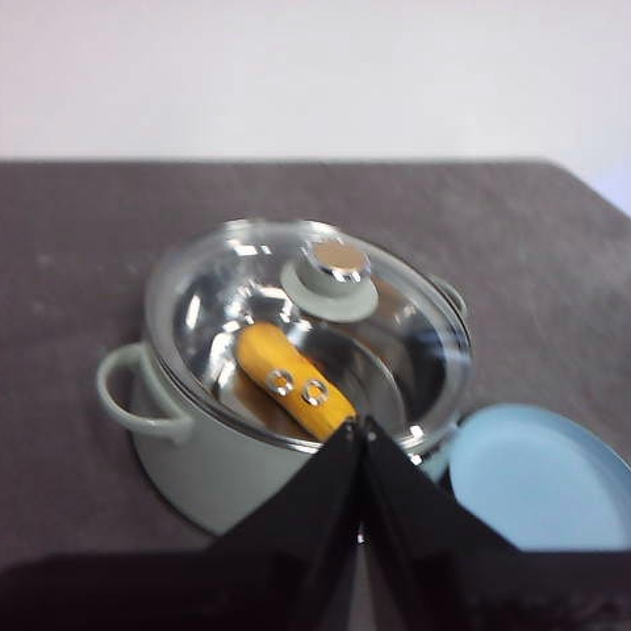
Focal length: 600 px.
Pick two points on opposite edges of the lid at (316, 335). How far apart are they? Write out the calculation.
Real span ~ 24.1 cm
Edge pixels: (148, 332), (467, 339)
Span in pixels = sqrt((467 - 148)**2 + (339 - 332)**2) = 319 px
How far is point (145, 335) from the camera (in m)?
0.390
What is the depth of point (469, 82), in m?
0.979
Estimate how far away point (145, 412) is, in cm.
40.0
